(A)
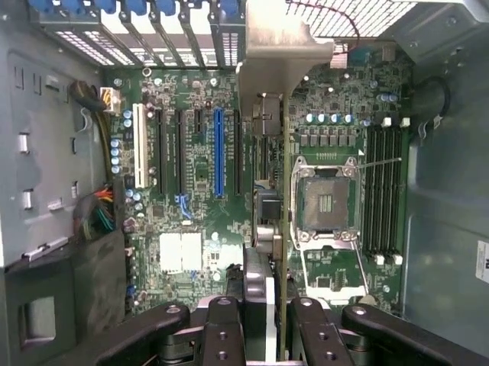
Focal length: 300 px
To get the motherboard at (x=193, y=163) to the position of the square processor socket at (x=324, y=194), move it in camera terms 14.1 centimetres to the right, 3.4 centimetres down and 0.6 centimetres forward.
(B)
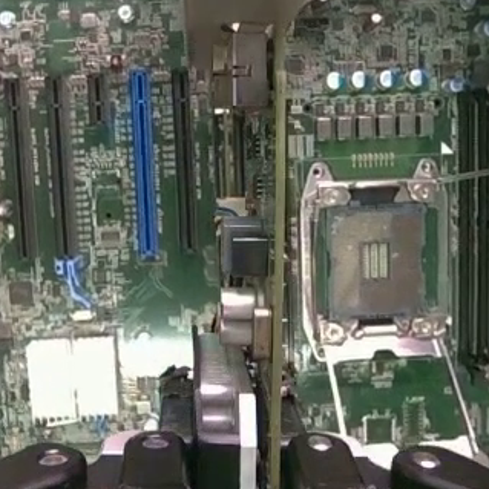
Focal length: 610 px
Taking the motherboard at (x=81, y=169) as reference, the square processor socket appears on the right side in the photo.
